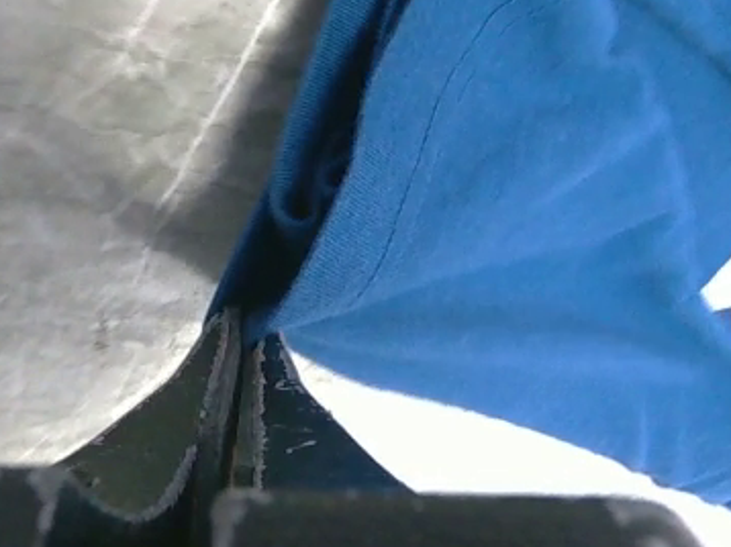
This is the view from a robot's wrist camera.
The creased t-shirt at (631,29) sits 5.1 inches from the gripper's fingertips.
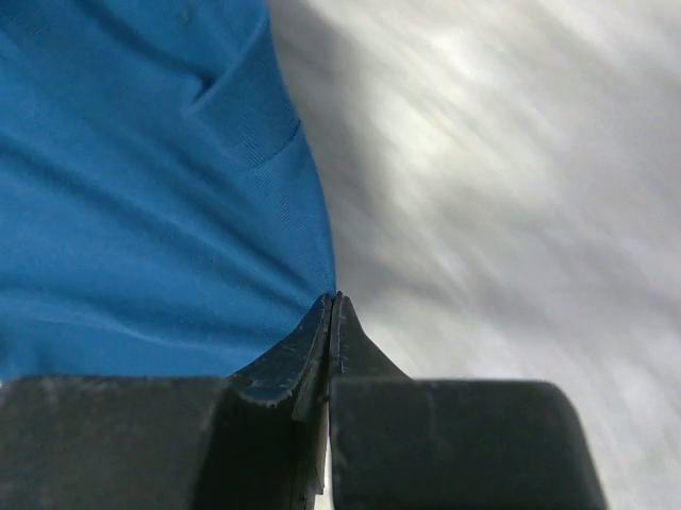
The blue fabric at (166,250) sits 2.9 inches from the gripper's fingertips.
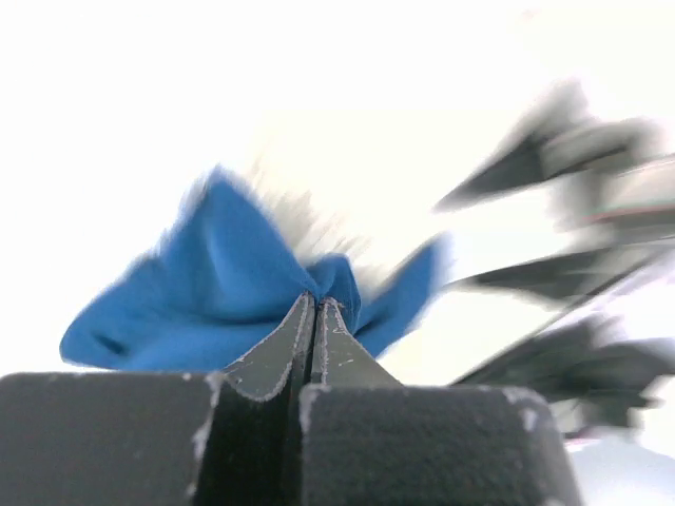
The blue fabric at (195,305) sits 9.4 inches from the gripper's fingertips.
